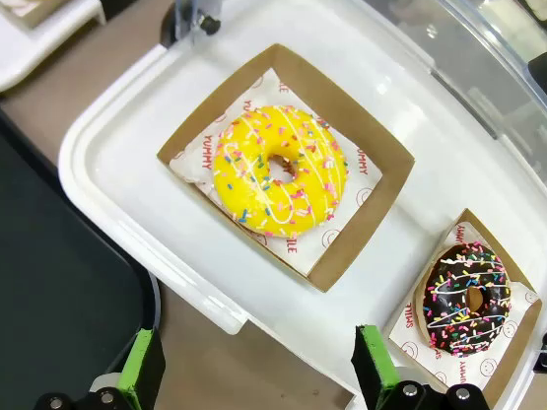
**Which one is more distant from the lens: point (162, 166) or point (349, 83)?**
point (349, 83)

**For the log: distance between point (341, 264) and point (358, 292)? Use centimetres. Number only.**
3.7

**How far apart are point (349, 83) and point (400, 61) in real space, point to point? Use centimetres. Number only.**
6.9

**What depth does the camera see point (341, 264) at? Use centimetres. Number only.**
24.1

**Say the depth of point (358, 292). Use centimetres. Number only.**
26.2

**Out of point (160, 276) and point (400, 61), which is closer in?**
point (160, 276)

